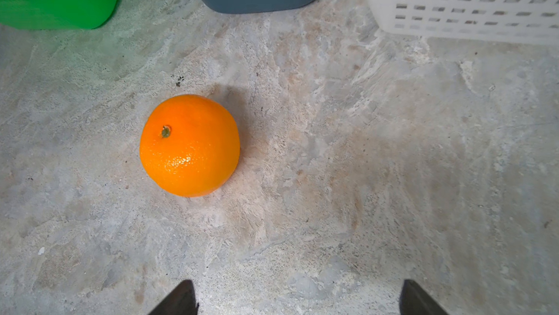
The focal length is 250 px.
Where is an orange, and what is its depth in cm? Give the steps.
Position in the image: (189, 151)
Edge pixels: (143, 130), (237, 161)
Span in pixels = sqrt((237 - 143)**2 + (161 - 130)**2) = 99 px
Actual span ~ 7.5 cm
Depth = focal length * actual span / span in pixels = 250 * 7.5 / 99 = 18.9 cm
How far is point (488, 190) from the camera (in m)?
0.165
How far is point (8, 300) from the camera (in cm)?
26.1
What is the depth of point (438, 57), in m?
0.193
